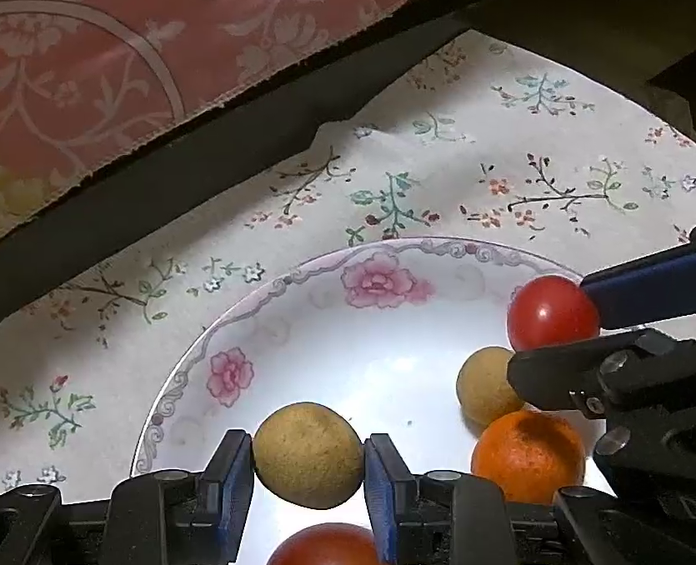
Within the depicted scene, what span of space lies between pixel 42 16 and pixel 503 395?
0.225m

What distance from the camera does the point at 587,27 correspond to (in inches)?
16.34

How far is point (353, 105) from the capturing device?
0.317 meters

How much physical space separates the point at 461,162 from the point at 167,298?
15.0cm

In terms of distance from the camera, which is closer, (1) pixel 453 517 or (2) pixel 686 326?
(1) pixel 453 517

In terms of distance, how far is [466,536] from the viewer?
8.7cm

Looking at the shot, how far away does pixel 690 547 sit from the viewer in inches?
3.02

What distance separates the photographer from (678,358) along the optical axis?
10.4cm

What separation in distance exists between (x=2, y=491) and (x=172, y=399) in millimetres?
96

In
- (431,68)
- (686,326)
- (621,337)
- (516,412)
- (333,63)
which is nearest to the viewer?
(621,337)

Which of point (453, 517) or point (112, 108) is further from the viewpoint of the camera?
point (112, 108)

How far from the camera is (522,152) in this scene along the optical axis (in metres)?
0.295

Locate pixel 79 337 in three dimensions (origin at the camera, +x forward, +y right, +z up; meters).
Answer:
(0.258, -0.120, -0.024)

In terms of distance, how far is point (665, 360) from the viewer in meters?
0.107

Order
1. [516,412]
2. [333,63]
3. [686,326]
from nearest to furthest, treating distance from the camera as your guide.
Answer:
[516,412], [686,326], [333,63]

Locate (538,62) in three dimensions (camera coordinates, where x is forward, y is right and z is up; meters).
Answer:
(0.343, 0.115, 0.132)

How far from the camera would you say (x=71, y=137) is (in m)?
0.235

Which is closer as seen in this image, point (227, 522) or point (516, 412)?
point (227, 522)

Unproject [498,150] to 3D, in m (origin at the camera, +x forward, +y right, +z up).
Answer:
(0.295, 0.075, 0.065)

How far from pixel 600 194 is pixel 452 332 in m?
0.111

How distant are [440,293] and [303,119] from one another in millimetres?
126

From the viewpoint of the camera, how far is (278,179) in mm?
304

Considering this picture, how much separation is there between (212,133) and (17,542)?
229 millimetres
